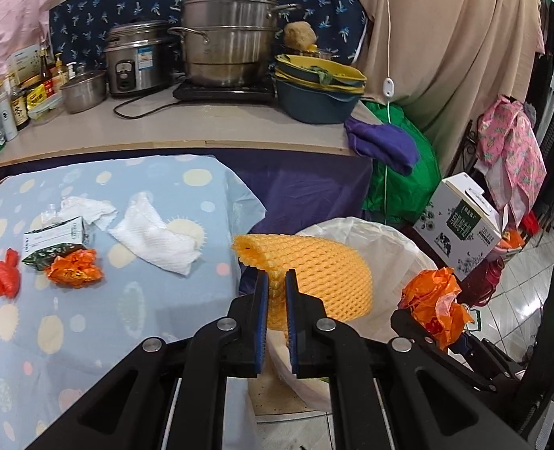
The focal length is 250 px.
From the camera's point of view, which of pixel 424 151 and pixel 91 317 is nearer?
pixel 91 317

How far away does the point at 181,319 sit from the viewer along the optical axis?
0.808 ft

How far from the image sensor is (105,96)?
605 mm

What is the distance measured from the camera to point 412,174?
0.644 m

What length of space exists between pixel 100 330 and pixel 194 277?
0.459 feet

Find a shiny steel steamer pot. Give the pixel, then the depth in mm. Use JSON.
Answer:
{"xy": [228, 31], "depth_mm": 443}

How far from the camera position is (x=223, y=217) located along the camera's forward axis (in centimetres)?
36.7

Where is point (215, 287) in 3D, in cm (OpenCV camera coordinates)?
(-7.4, 7.6, 28.3)

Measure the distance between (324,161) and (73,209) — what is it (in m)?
0.576

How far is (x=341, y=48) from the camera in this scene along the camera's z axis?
26.92 inches

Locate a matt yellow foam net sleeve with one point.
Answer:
[308,277]

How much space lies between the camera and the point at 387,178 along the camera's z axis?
0.676 meters

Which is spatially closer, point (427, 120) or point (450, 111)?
point (450, 111)

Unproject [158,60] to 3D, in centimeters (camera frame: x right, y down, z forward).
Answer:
(-38.0, -52.0, 58.1)

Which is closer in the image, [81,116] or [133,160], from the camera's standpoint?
[133,160]

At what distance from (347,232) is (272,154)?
0.332 metres

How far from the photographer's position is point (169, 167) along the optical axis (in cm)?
42.4

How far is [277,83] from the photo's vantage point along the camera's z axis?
1.742 ft

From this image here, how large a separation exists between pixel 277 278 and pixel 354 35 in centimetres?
91.5
